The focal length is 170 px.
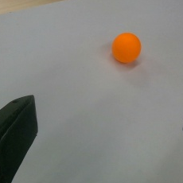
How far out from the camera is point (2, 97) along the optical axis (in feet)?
0.623

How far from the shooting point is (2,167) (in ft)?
0.209

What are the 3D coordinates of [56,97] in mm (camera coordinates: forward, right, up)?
(199, -41, -7)

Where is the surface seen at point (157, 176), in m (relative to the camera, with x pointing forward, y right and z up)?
(0.161, 0.062, -0.080)

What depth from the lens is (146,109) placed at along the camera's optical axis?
20.5 centimetres

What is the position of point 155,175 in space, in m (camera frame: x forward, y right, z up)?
(0.162, 0.061, -0.080)

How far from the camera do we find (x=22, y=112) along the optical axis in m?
0.080

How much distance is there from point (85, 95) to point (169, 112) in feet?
0.337

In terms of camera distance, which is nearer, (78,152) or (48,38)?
(78,152)

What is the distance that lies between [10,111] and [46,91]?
0.416ft

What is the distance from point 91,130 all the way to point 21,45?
0.511 ft

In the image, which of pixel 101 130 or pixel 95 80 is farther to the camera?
pixel 95 80

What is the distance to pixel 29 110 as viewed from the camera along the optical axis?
86 millimetres

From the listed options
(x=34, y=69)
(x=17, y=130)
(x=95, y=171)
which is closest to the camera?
(x=17, y=130)

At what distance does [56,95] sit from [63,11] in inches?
7.09

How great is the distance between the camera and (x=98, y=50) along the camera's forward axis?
257mm

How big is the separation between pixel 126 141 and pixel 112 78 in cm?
8.6

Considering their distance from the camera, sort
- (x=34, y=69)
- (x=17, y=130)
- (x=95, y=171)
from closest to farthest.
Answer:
(x=17, y=130), (x=95, y=171), (x=34, y=69)

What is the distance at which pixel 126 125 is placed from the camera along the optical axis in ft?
0.620

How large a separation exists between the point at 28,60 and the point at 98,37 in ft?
0.382

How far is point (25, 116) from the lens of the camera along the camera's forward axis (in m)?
0.082

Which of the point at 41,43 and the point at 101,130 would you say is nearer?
the point at 101,130

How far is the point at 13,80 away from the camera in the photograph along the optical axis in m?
0.206
